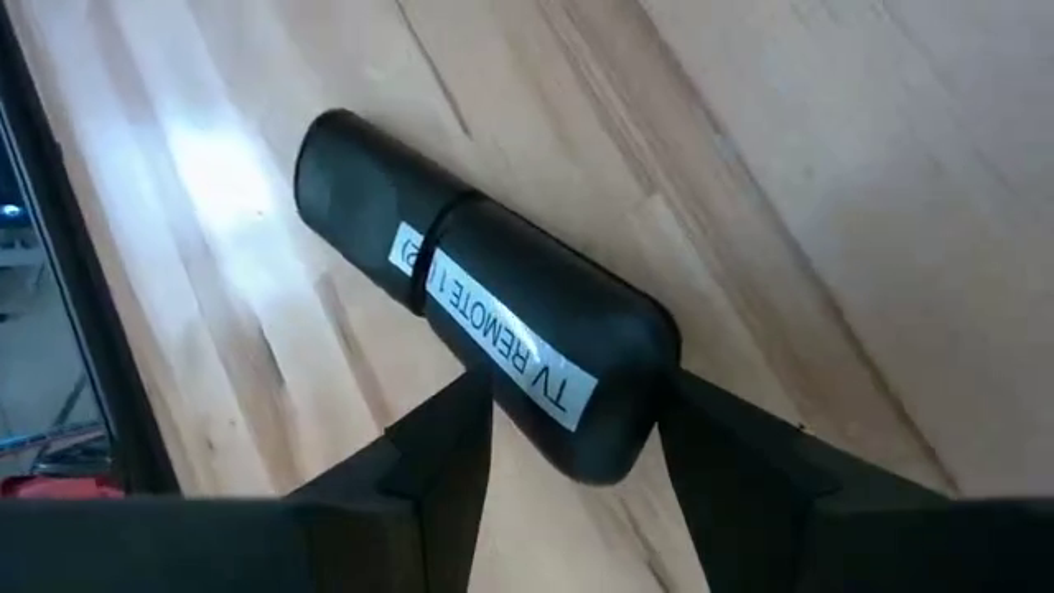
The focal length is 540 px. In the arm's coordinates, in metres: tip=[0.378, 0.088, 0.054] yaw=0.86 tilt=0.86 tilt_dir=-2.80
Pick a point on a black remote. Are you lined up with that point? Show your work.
Black remote: at (496, 313)
Spot straight below the gripper: (580, 395)
Error right in the picture ≈ -0.019 m
Error up in the picture ≈ 0.017 m
Picture right, in the arm's axes = (cos(yaw), sin(yaw)) = (cos(0.86), sin(0.86)) = (0.652, 0.758)
Picture up, in the arm's axes = (-sin(yaw), cos(yaw)) = (-0.758, 0.652)
Move = error right * picture right + error up * picture up = -0.019 * (0.652, 0.758) + 0.017 * (-0.758, 0.652) = (-0.025, -0.003) m
Target = tip + move = (0.378, 0.088) + (-0.025, -0.003) = (0.353, 0.085) m
Distance to move = sqrt((-0.025)^2 + (-0.003)^2) = 0.025 m
Lined up (within 0.02 m)? 0.025 >= 0.02, so no
